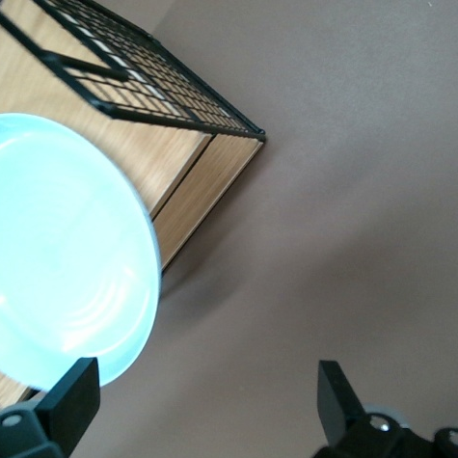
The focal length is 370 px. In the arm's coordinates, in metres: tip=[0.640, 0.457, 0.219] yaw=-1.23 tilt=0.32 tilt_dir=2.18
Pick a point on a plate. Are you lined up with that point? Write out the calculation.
Plate: at (42, 253)
Going straight down, the gripper lands at: (292, 249)
Offset right in the image ≈ -0.146 m
Offset up in the image ≈ 0.027 m
Image right, in the arm's axes = (cos(yaw), sin(yaw)) = (cos(-1.23), sin(-1.23)) = (0.334, -0.942)
Image up, in the arm's axes = (-sin(yaw), cos(yaw)) = (0.942, 0.334)
Move = offset right * image right + offset up * image up = -0.146 * (0.334, -0.942) + 0.027 * (0.942, 0.334) = (-0.023, 0.147) m
Target = tip + move = (0.640, 0.457) + (-0.023, 0.147) = (0.617, 0.604) m
Distance to move = sqrt((-0.023)^2 + 0.147^2) = 0.149 m
Lined up (within 0.02 m)? 0.149 >= 0.02, so no
